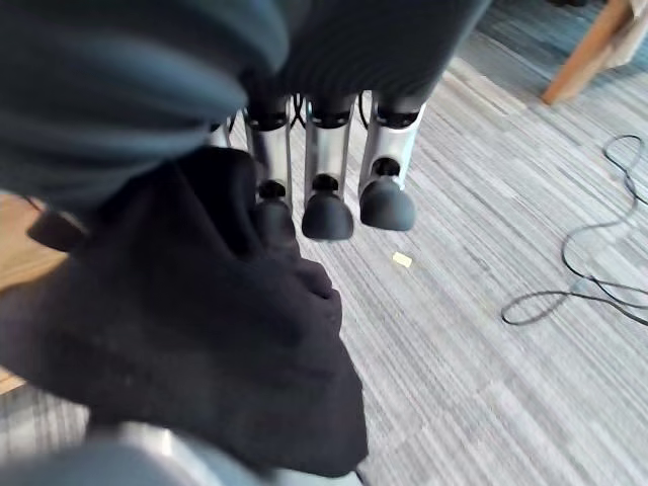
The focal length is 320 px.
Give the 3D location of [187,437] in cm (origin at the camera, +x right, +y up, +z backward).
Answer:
(-3.4, -4.6, -8.3)

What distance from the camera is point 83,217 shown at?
0.08 metres

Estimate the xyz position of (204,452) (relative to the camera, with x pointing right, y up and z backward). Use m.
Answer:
(-0.030, -0.051, -0.084)

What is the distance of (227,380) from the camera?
0.09 metres

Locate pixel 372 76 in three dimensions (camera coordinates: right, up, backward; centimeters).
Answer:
(1.3, 4.5, -7.8)

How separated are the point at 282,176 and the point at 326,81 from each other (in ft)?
0.17

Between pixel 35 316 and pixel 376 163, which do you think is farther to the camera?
pixel 376 163

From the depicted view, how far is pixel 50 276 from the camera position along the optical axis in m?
0.08

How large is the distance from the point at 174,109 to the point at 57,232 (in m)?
0.10

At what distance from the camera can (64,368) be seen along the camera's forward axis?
76mm

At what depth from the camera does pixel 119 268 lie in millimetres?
80

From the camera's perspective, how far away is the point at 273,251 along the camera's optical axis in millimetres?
109

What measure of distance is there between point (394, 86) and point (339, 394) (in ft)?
0.30

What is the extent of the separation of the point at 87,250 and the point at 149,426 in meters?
0.05

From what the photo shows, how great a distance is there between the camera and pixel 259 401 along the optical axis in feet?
0.30

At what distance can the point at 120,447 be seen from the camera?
0.270 feet

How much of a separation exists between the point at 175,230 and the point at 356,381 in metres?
0.08

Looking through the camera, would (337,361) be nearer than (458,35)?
No

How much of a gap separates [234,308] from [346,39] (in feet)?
0.23

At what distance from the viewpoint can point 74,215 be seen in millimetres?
80

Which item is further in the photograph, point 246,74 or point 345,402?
point 345,402
